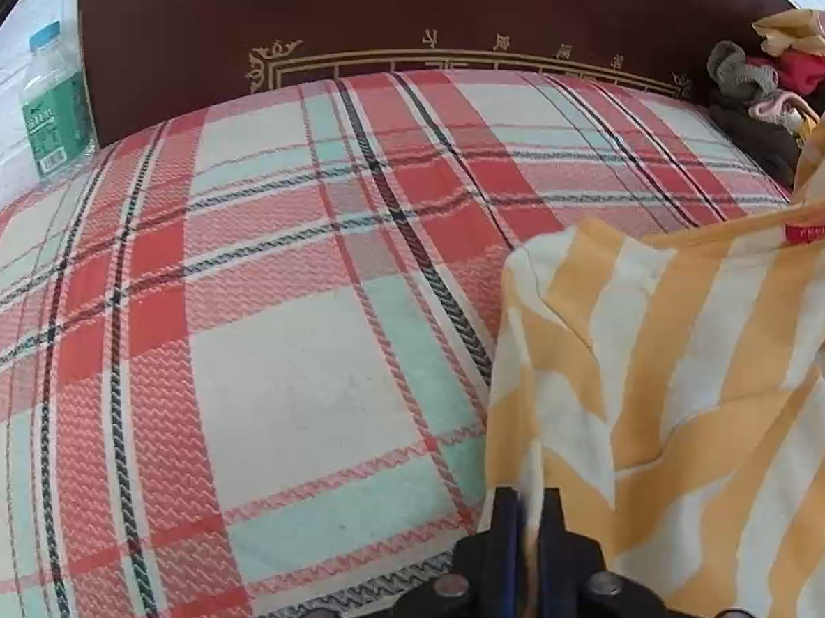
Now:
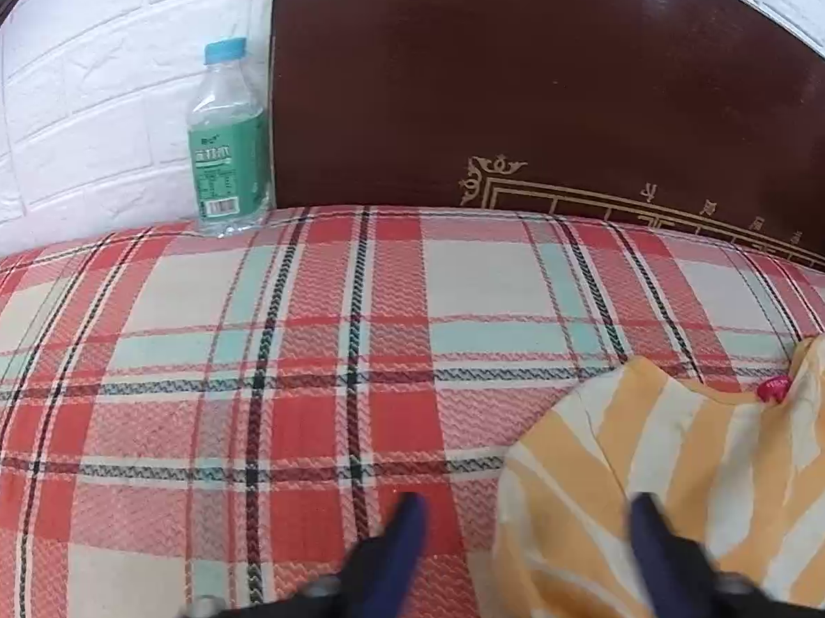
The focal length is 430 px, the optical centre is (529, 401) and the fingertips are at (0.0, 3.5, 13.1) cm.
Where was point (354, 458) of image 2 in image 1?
[114, 373]
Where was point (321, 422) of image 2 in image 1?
[93, 346]
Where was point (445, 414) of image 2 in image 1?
[192, 307]
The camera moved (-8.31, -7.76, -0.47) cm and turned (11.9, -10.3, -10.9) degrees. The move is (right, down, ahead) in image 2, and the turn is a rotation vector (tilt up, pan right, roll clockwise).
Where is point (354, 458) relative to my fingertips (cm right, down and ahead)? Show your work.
Match in image 1: (114, 373)
Lens distortion: too large to triangulate
Depth ≈ 17.9 cm
Right of the camera ≈ -7.8 cm
Down from the camera ≈ 2.5 cm
From the fingertips = (right, down, depth) − fingertips = (-7.8, 2.5, 17.9) − (0.0, 3.5, 13.1) = (-7.8, -1.0, 4.8) cm
Would the fingertips close on that exact spot? no
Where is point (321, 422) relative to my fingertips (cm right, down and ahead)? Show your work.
Match in image 1: (93, 346)
Lens distortion: too large to triangulate
Depth ≈ 18.5 cm
Right of the camera ≈ -9.8 cm
Down from the camera ≈ 1.0 cm
From the fingertips = (right, down, depth) − fingertips = (-9.8, 1.0, 18.5) − (0.0, 3.5, 13.1) = (-9.8, -2.5, 5.4) cm
Would the fingertips close on that exact spot? no
